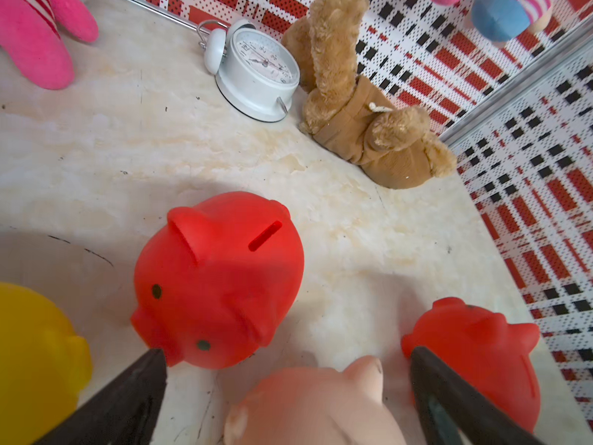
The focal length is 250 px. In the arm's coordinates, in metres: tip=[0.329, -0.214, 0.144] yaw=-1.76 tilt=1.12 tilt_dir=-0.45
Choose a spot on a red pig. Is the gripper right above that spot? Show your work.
Red pig: pixel (221, 265)
Where the gripper would land: (204, 380)
Error right in the image ≈ -0.023 m (measured in the arm's xy plane; from this camera angle, the point appears right of the landing spot)
Error up in the image ≈ 0.044 m
Image right, in the arm's axes = (cos(yaw), sin(yaw)) = (cos(-1.76), sin(-1.76)) = (-0.188, -0.982)
Image up, in the arm's axes = (-sin(yaw), cos(yaw)) = (0.982, -0.188)
Move = error right × image right + error up × image up = -0.023 × (-0.188, -0.982) + 0.044 × (0.982, -0.188) = (0.048, 0.014) m
Goal = tip + move = (0.329, -0.214) + (0.048, 0.014) = (0.377, -0.200) m
Distance to move = √(0.048² + 0.014²) = 0.050 m
Lined up (within 0.02 m)? 0.050 ≥ 0.02, so no
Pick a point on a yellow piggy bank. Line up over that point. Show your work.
Yellow piggy bank: pixel (7, 358)
Where the gripper would land: (204, 380)
Error right in the image ≈ -0.093 m
Error up in the image ≈ 0.001 m
Image right, in the arm's axes = (cos(yaw), sin(yaw)) = (cos(-1.76), sin(-1.76)) = (-0.188, -0.982)
Image up, in the arm's axes = (-sin(yaw), cos(yaw)) = (0.982, -0.188)
Move = error right × image right + error up × image up = -0.093 × (-0.188, -0.982) + 0.001 × (0.982, -0.188) = (0.018, 0.091) m
Goal = tip + move = (0.329, -0.214) + (0.018, 0.091) = (0.347, -0.123) m
Distance to move = √(0.018² + 0.091²) = 0.093 m
Lined up before the move (within 0.02 m)? 0.093 ≥ 0.02, so no
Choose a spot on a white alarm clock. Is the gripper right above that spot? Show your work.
White alarm clock: pixel (253, 67)
Where the gripper would land: (204, 380)
Error right in the image ≈ -0.007 m (measured in the arm's xy plane; from this camera angle, the point appears right of the landing spot)
Error up in the image ≈ 0.321 m
Image right, in the arm's axes = (cos(yaw), sin(yaw)) = (cos(-1.76), sin(-1.76)) = (-0.188, -0.982)
Image up, in the arm's axes = (-sin(yaw), cos(yaw)) = (0.982, -0.188)
Move = error right × image right + error up × image up = -0.007 × (-0.188, -0.982) + 0.321 × (0.982, -0.188) = (0.317, -0.053) m
Goal = tip + move = (0.329, -0.214) + (0.317, -0.053) = (0.646, -0.267) m
Distance to move = √(0.317² + (-0.053)²) = 0.321 m
Lined up (within 0.02 m)? 0.321 ≥ 0.02, so no
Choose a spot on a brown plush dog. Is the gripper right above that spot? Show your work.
Brown plush dog: pixel (383, 137)
Where the gripper would land: (204, 380)
Error right in the image ≈ 0.157 m
Error up in the image ≈ 0.243 m
Image right, in the arm's axes = (cos(yaw), sin(yaw)) = (cos(-1.76), sin(-1.76)) = (-0.188, -0.982)
Image up, in the arm's axes = (-sin(yaw), cos(yaw)) = (0.982, -0.188)
Move = error right × image right + error up × image up = 0.157 × (-0.188, -0.982) + 0.243 × (0.982, -0.188) = (0.209, -0.200) m
Goal = tip + move = (0.329, -0.214) + (0.209, -0.200) = (0.538, -0.414) m
Distance to move = √(0.209² + (-0.200)²) = 0.289 m
Lined up (within 0.02 m)? 0.289 ≥ 0.02, so no
